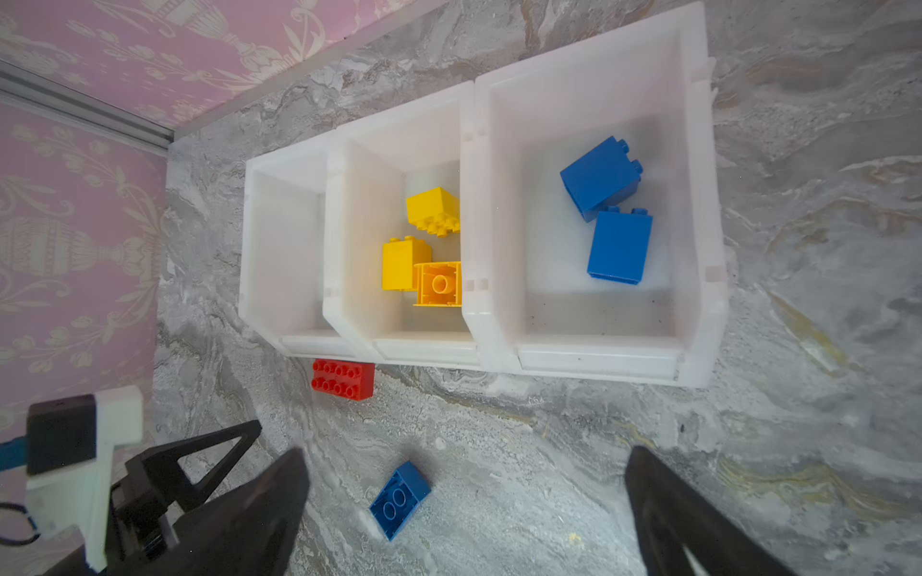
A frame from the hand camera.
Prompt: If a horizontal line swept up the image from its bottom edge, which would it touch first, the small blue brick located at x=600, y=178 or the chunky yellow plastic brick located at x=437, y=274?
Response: The chunky yellow plastic brick.

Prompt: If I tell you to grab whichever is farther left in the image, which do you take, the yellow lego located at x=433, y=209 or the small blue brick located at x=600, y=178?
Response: The yellow lego.

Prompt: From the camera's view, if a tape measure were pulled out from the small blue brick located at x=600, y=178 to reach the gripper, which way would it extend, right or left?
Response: Left.

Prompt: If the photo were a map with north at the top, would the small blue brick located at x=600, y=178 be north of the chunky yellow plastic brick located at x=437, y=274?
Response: Yes.

